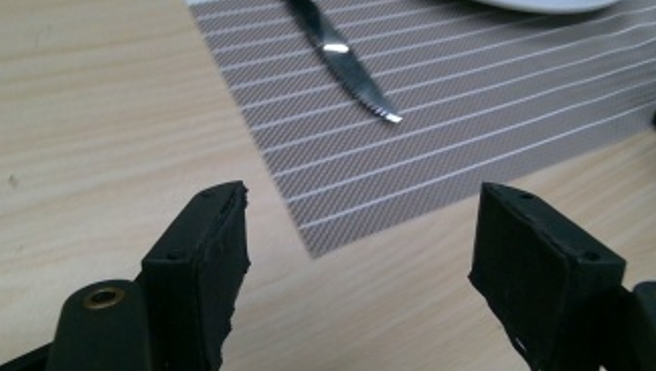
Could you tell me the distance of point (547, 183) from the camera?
0.634 ft

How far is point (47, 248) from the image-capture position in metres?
0.149

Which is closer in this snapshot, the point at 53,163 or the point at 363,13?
the point at 53,163

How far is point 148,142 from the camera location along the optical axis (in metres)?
0.178

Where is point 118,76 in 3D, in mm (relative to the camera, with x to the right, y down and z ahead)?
(-93, -49, 195)

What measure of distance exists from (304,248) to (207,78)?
9.5 centimetres

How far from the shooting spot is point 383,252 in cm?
16.5

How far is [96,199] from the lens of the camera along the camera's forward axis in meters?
0.161

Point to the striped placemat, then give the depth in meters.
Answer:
(464,104), 0.213 meters

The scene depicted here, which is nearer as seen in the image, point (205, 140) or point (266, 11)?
point (205, 140)

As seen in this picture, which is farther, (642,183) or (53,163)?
(642,183)

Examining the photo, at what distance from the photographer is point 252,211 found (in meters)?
0.167

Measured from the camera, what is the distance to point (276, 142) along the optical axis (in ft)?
0.609

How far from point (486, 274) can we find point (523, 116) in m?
0.142

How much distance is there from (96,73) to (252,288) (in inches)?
4.81

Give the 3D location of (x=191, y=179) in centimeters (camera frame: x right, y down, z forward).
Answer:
(-5.3, -0.2, 17.1)

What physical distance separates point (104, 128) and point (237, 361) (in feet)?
0.359

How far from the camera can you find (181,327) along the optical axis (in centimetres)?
7.3

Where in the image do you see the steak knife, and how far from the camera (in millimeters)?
(333, 37), 224 millimeters
